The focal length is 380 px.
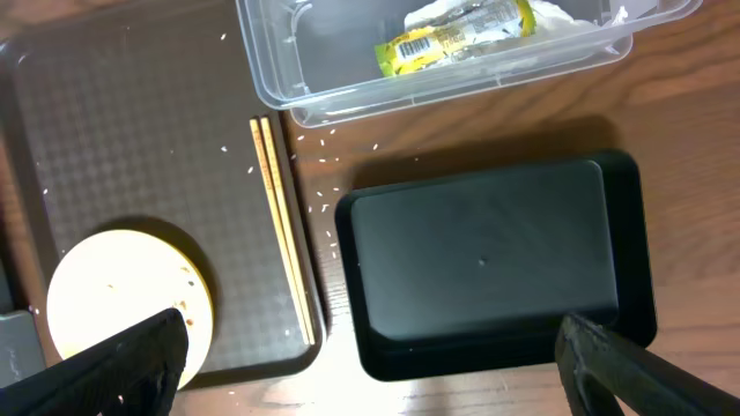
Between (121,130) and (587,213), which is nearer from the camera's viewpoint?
(587,213)

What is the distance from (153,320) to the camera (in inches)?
3.30

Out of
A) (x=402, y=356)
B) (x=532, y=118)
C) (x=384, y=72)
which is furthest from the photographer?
(x=402, y=356)

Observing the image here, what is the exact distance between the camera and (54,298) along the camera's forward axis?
40.3cm

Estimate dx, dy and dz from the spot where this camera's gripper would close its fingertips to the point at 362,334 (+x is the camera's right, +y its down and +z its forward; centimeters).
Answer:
(-0.4, 9.5, 28.3)

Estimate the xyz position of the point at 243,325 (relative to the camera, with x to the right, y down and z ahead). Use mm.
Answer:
(-133, 129, 404)

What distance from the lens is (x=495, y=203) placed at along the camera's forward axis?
0.368 metres

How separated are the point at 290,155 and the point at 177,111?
0.128 metres

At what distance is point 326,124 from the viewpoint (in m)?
0.379

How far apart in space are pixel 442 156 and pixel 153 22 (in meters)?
0.327

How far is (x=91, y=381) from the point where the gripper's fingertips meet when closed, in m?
0.057

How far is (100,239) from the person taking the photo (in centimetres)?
39.3

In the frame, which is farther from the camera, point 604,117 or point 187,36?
point 187,36

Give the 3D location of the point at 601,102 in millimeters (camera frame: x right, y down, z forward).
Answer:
(225, -99, 355)

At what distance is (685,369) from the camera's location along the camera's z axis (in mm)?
371

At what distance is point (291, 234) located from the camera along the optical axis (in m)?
0.387

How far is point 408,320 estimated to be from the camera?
0.388m

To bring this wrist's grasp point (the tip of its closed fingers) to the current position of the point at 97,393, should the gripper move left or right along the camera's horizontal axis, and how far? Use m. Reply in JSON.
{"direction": "left", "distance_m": 0.048}

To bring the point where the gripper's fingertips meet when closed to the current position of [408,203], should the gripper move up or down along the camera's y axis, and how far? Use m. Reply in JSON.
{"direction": "up", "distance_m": 0.037}

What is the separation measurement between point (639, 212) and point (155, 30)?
1.634ft

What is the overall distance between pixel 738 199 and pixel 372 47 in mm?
377

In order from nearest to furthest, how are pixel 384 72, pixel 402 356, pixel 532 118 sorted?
pixel 384 72
pixel 532 118
pixel 402 356

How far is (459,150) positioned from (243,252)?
0.808ft

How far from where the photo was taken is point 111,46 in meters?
0.389

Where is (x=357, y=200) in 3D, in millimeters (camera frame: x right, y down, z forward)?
(-9, -6, 380)

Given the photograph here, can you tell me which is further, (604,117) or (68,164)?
(68,164)

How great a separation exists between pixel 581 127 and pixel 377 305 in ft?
0.874
